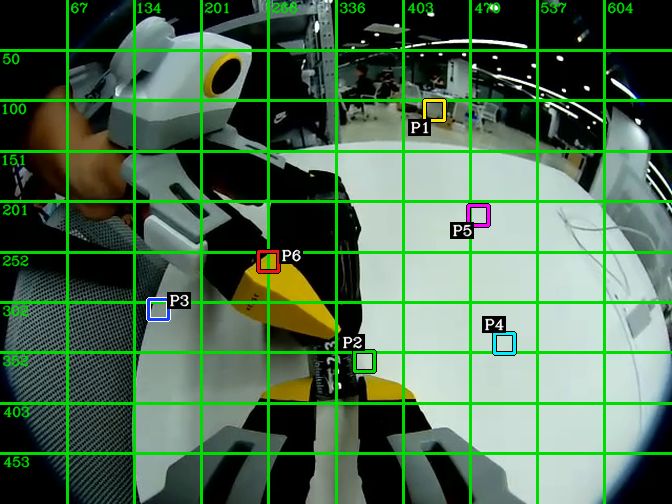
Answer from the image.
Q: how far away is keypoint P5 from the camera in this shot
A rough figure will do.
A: About 22 centimeters
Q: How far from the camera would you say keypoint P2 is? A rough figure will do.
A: About 13 centimeters
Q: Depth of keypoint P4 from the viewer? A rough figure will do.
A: About 13 centimeters
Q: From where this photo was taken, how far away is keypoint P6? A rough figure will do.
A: About 9 centimeters
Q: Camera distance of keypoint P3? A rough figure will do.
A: About 17 centimeters
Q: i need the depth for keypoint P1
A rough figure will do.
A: About 311 centimeters
